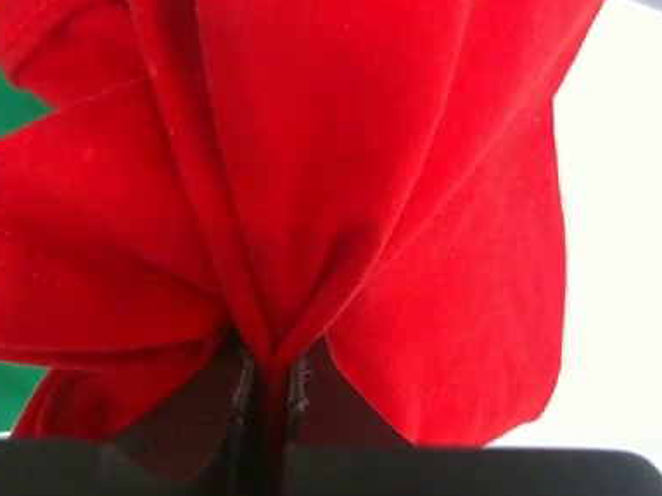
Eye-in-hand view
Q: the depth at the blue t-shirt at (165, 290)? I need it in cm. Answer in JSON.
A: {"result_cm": null}
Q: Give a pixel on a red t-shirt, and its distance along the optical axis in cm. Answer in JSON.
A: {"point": [344, 111], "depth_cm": 12.2}
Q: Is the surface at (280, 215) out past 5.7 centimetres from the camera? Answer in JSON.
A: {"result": true}
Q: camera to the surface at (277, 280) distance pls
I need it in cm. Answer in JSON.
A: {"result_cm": 11.7}
